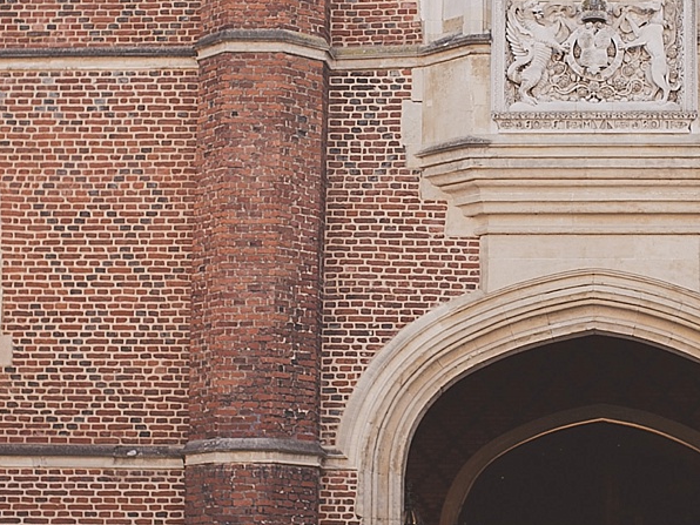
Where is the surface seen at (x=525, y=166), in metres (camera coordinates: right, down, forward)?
(1.41, -0.77, 17.07)

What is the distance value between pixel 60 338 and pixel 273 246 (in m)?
2.10

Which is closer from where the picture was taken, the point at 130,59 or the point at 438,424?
the point at 130,59

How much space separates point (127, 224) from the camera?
1794cm

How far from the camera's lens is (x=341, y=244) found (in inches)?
693

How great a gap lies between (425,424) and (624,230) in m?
5.25

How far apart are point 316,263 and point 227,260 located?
760 mm

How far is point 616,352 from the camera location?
21541mm

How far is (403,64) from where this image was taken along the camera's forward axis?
1770 centimetres

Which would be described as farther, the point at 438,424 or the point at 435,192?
the point at 438,424

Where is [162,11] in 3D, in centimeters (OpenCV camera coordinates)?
(-159, -214, 1820)

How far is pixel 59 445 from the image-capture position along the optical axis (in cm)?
1766

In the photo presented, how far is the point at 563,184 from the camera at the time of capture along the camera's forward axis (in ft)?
56.2

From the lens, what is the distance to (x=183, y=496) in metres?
17.3

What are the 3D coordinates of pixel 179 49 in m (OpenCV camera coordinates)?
(-1.43, -1.79, 18.01)

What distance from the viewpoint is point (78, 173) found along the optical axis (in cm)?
1810

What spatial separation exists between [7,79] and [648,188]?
18.2ft

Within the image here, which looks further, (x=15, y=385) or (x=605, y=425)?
(x=605, y=425)

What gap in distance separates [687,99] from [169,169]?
436 cm

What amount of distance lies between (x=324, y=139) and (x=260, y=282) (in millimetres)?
1421

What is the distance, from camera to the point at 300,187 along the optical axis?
56.7ft
